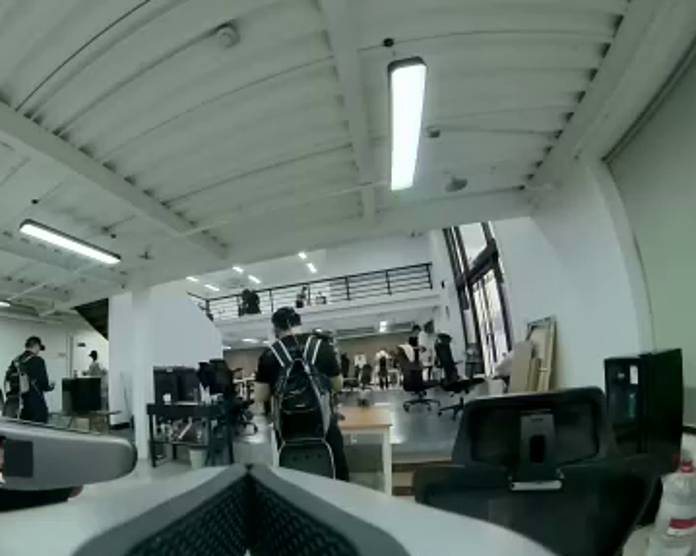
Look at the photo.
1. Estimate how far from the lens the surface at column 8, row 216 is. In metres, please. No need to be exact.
around 1.7 m
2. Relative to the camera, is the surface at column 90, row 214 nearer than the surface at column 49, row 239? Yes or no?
no
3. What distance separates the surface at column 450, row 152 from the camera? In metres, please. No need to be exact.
around 2.7 m
